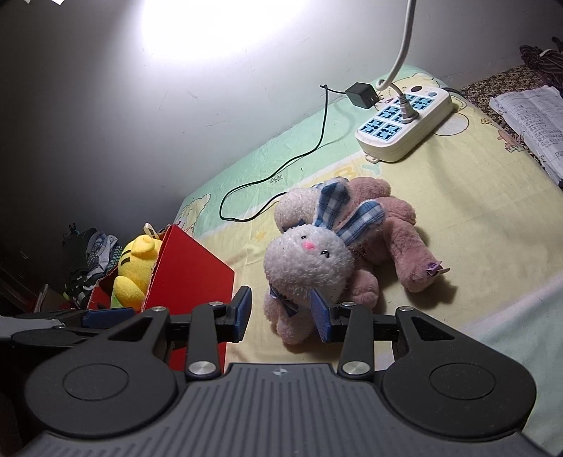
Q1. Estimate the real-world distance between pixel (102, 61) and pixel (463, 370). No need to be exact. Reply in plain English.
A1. The direct distance between pixel (102, 61) and pixel (463, 370) works out to 33 inches.

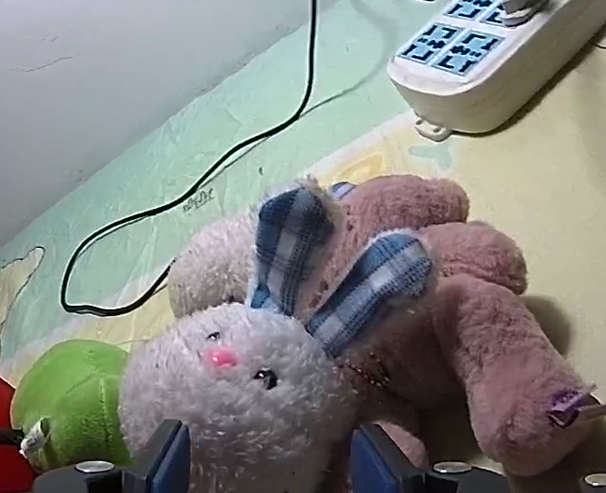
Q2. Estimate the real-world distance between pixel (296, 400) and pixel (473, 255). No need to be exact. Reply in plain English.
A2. The direct distance between pixel (296, 400) and pixel (473, 255) works out to 3 inches.

